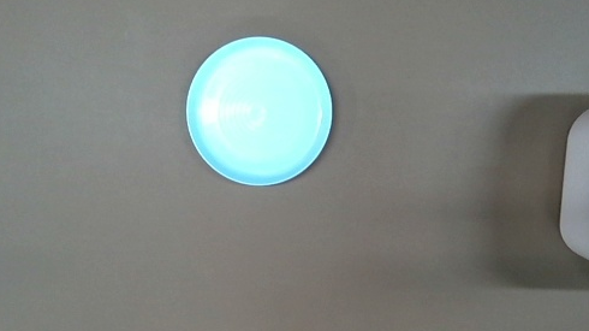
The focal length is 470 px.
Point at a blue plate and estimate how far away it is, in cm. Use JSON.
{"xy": [260, 107], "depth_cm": 59.8}
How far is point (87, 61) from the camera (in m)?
0.601
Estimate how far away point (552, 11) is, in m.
0.583
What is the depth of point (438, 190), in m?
0.616
